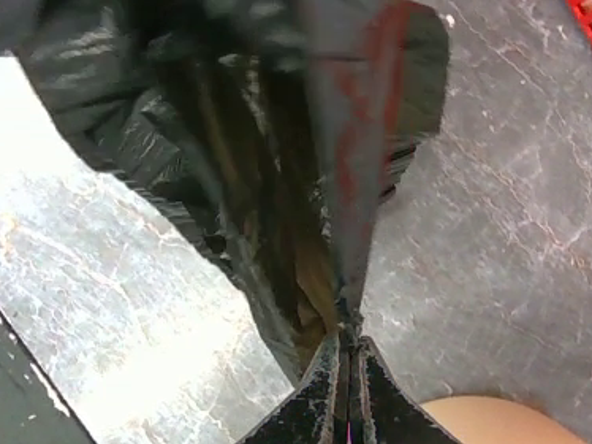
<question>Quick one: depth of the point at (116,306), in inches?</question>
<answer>About 16.6 inches.</answer>
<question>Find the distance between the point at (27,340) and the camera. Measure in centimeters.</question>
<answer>About 42.4 centimeters.</answer>
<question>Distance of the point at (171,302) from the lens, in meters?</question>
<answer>About 0.422 meters.</answer>
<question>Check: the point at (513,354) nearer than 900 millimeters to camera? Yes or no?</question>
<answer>Yes.</answer>
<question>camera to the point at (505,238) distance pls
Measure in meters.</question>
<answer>About 0.418 meters.</answer>
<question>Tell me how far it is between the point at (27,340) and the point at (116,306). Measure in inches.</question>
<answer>About 2.5 inches.</answer>
